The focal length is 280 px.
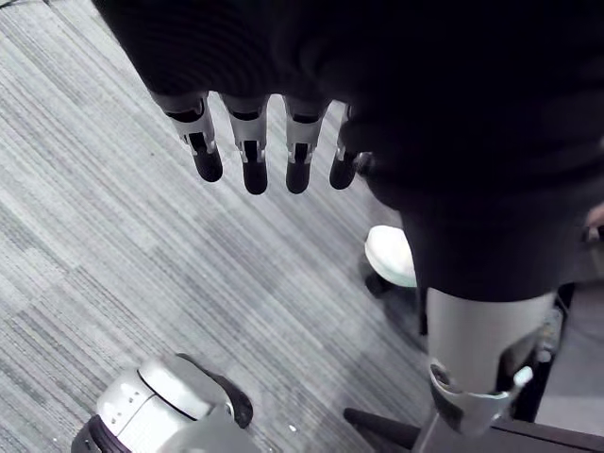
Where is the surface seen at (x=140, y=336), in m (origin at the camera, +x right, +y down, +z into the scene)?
(-0.303, 0.178, 0.510)

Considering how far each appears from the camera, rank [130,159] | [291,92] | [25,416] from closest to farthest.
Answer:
[291,92] < [25,416] < [130,159]

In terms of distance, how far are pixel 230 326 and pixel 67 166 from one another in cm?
43.6

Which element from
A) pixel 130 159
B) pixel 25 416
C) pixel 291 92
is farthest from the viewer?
pixel 130 159

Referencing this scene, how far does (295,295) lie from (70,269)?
0.426m

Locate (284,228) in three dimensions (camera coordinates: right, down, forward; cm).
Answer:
(-5.9, -2.0, 68.7)

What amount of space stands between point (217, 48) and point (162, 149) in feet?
2.118

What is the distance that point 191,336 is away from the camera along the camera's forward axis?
1.781ft

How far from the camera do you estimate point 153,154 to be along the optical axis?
0.606m

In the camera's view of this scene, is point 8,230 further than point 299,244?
No

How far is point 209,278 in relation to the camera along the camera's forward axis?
1.920ft

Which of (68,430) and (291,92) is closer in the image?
(291,92)

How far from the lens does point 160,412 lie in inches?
8.42

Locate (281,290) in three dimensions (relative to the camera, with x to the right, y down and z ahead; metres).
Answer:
(-0.062, 0.121, 0.644)

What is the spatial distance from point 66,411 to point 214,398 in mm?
380

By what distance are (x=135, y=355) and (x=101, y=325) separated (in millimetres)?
78

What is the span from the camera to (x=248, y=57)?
0.065m

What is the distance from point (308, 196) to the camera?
0.740 meters

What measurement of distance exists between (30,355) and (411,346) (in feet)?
2.552

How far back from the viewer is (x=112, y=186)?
55.7cm

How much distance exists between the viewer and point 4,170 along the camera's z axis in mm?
491

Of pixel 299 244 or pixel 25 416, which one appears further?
pixel 299 244

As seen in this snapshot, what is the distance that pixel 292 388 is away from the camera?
23.44 inches
